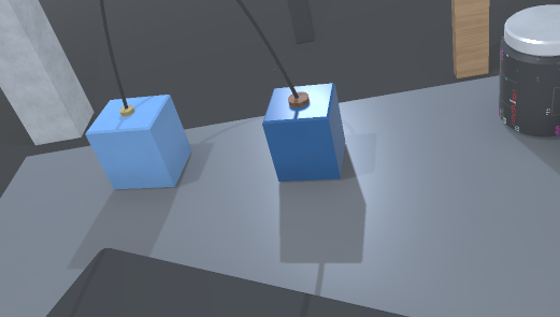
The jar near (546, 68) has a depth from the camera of 19 inches.
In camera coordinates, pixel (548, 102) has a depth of 20 inches.
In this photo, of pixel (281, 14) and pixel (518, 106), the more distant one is pixel (281, 14).
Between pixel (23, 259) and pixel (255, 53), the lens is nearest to pixel (23, 259).
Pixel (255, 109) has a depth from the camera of 81 inches.
